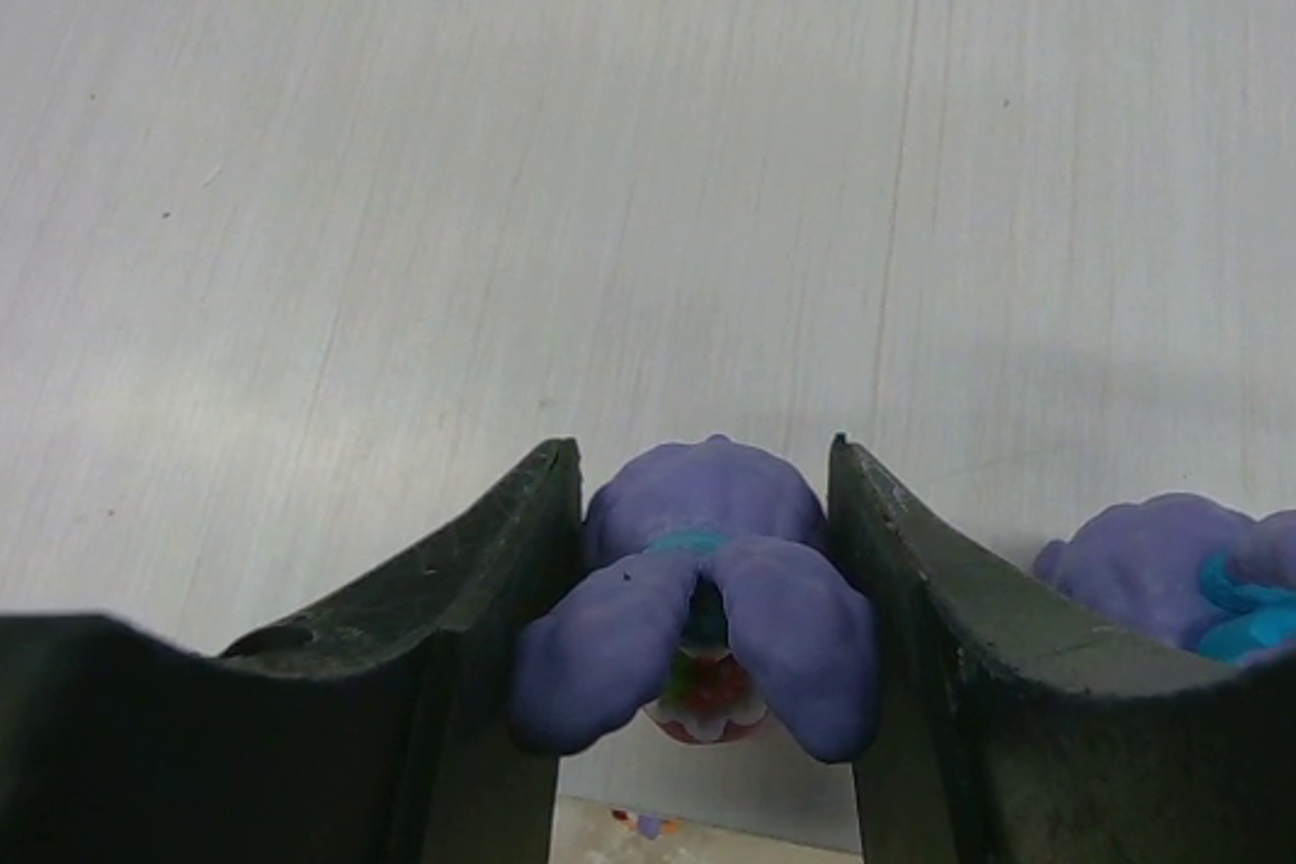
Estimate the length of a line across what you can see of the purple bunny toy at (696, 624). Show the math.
True span ~ 4.1 cm
Opposite edges: (693, 740), (701, 441)
Apparent span = sqrt((701 - 693)**2 + (740 - 441)**2) = 299 px
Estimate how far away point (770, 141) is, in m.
0.201
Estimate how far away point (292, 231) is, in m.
0.205
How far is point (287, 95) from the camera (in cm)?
21.6
